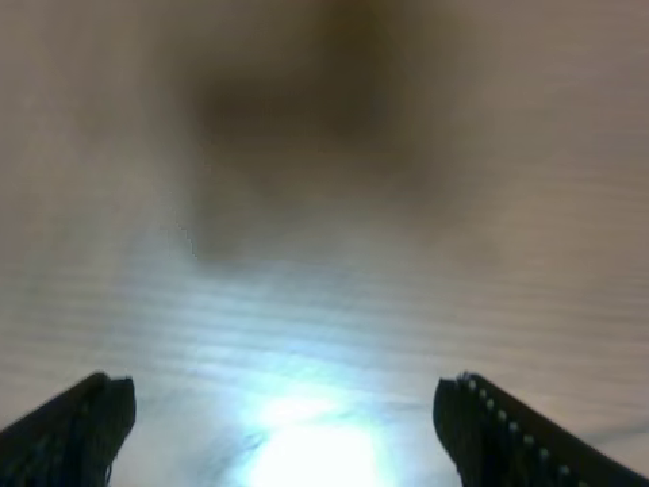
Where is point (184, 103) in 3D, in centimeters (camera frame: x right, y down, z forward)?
(-5.6, -5.5, 17.0)

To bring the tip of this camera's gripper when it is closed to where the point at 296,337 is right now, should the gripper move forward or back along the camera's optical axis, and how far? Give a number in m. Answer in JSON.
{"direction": "forward", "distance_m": 0.090}

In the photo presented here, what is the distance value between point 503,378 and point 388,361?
51mm

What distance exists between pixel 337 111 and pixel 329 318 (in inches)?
3.33

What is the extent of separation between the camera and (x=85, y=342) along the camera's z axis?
17.6 centimetres

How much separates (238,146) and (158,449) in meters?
0.13

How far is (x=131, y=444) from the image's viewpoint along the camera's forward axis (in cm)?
18.2

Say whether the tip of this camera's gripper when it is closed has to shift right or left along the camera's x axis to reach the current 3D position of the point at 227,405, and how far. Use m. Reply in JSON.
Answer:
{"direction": "left", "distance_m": 0.032}

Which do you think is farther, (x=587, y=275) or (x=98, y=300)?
(x=587, y=275)

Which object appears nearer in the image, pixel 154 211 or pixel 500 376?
pixel 154 211

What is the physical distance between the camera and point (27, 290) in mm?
171

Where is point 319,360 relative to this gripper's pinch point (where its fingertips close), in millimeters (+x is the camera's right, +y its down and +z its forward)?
(7, 16, 92)

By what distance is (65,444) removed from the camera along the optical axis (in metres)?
0.07

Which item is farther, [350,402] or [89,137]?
[350,402]

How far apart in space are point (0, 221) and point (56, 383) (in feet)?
0.23

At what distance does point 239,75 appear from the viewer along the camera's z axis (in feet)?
0.56

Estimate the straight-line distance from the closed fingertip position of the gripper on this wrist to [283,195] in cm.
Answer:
9.9

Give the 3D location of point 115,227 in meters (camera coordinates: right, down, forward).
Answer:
(-0.085, -0.006, 0.172)

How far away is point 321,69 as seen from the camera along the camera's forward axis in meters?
0.17

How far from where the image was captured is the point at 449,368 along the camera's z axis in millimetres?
193

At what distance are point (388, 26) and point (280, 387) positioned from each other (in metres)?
0.15

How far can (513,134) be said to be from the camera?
7.28 inches

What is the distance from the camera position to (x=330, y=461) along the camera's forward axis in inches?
7.59

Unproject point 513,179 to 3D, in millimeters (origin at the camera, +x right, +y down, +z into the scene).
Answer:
(77, -26, 187)

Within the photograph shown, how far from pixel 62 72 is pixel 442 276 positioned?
0.17 metres
